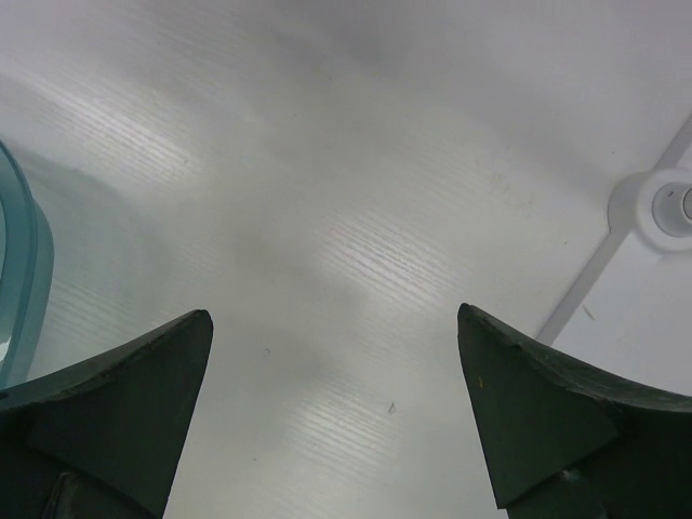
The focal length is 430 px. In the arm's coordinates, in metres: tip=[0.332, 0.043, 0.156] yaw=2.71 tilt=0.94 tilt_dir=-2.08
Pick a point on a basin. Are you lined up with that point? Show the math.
Basin: at (16, 269)
Going straight down, the gripper lands at: (322, 304)
Offset right in the picture ≈ -0.139 m
Offset up in the picture ≈ 0.021 m
Picture right, in the arm's axes = (cos(yaw), sin(yaw)) = (cos(2.71), sin(2.71)) = (-0.908, 0.418)
Picture up, in the arm's axes = (-sin(yaw), cos(yaw)) = (-0.418, -0.908)
Move = offset right × picture right + offset up × picture up = -0.139 × (-0.908, 0.418) + 0.021 × (-0.418, -0.908) = (0.117, -0.077) m
Goal = tip + move = (0.332, 0.043) + (0.117, -0.077) = (0.449, -0.034) m
Length of the move = √(0.117² + (-0.077)²) = 0.140 m
Lined up (within 0.02 m)? 0.140 ≥ 0.02, so no
